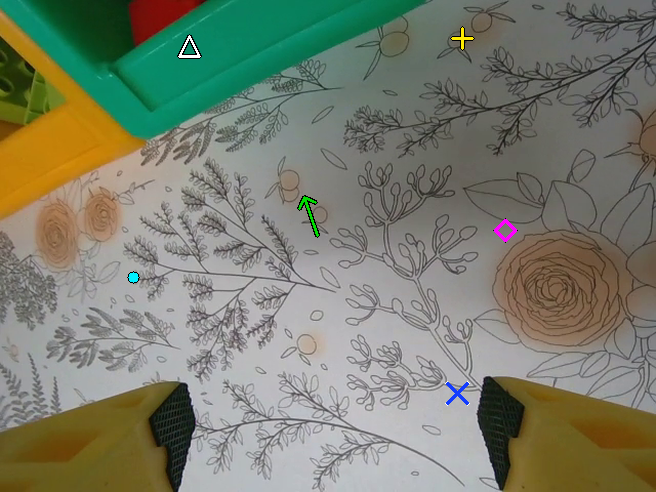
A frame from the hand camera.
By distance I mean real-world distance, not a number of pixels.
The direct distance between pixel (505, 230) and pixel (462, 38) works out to 68 mm.
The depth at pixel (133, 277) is 210 mm.
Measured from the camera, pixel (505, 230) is 135 mm away.
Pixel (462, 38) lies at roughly 137 mm from the camera.
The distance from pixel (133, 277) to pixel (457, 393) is 168 mm.
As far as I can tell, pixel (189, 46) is 131 mm from the camera.
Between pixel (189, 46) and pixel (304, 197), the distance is 68 mm.
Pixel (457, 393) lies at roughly 144 mm from the camera.
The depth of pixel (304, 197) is 166 mm.
